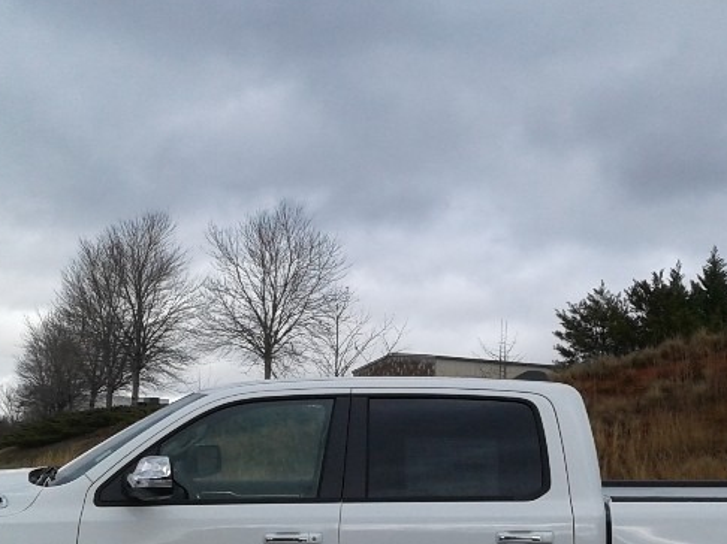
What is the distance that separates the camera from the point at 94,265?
55.9 meters

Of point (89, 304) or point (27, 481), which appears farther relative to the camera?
point (89, 304)

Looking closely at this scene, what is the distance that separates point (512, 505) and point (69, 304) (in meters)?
52.9

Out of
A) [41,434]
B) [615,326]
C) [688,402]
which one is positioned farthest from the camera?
[615,326]

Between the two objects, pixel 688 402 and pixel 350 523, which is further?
pixel 688 402

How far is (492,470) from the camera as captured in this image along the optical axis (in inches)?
233

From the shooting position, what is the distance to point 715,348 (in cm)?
3400

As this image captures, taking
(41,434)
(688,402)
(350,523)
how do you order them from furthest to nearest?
1. (41,434)
2. (688,402)
3. (350,523)

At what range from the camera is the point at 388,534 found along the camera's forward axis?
18.7 feet

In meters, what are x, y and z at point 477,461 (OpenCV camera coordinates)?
(0.52, 0.86, 5.94)

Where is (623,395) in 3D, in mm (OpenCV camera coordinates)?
(6424, 3060, 32340)

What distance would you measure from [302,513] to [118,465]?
85cm

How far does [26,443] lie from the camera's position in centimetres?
4073

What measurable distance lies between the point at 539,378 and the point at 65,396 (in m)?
54.0

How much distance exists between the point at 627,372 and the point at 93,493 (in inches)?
1165

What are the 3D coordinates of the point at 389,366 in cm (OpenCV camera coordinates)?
(71, 258, 3556)

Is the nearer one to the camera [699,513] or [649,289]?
[699,513]

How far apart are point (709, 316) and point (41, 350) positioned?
29.5 metres

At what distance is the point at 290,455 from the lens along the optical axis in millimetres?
5936

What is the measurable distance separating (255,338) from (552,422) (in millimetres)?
41859

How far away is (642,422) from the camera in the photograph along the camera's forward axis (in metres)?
26.6

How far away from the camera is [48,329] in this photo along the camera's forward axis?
59.0 metres

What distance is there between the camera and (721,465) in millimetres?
20602
